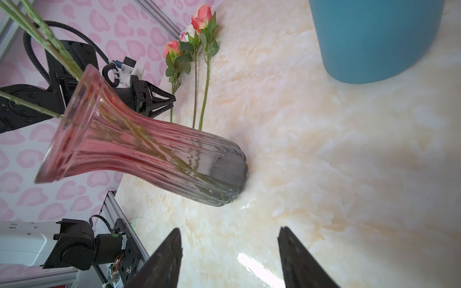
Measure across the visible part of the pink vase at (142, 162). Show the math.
Physical span ≈ 20.1 cm
Edges: (60, 122), (224, 203)
Span in pixels = √((224 - 60)² + (203 - 122)²) = 183 px
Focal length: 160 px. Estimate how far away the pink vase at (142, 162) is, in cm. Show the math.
Distance = focal length · physical span / span in pixels = 160 · 20.1 / 183 = 17.6 cm
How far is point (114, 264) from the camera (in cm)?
40.0
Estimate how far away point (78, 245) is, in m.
0.337
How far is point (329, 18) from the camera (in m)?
0.141
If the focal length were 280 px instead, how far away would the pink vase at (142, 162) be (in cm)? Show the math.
Distance = focal length · physical span / span in pixels = 280 · 20.1 / 183 = 30.8 cm
